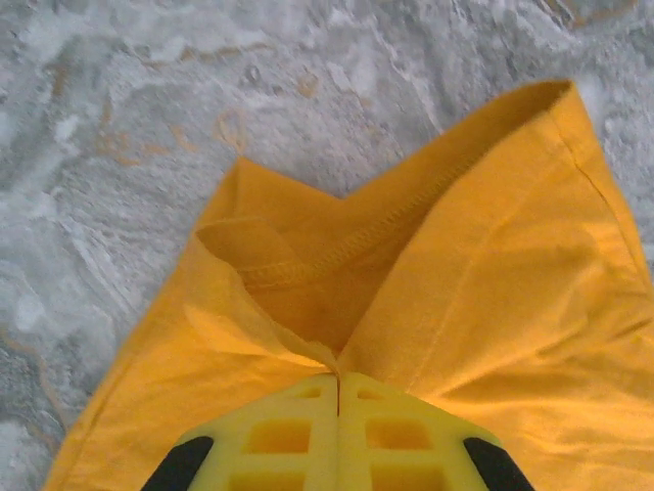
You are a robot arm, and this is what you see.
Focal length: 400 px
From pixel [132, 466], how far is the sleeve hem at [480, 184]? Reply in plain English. 18.1 centimeters
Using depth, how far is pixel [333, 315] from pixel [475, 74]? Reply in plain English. Around 11.0 centimeters, point to point.
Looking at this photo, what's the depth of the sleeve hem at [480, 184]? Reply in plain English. Somewhere near 15.3 centimeters.
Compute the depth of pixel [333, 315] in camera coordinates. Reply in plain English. Somewhere near 16.2 centimeters.
